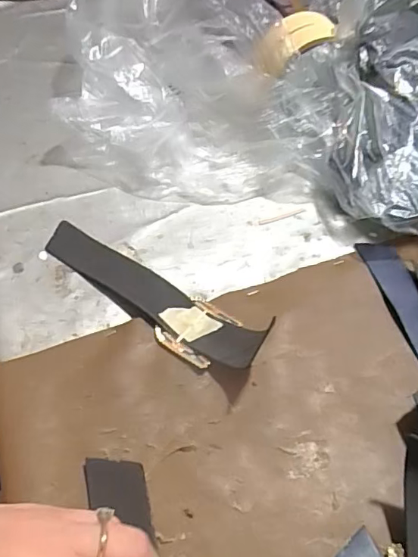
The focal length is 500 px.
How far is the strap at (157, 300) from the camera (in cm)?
35.9
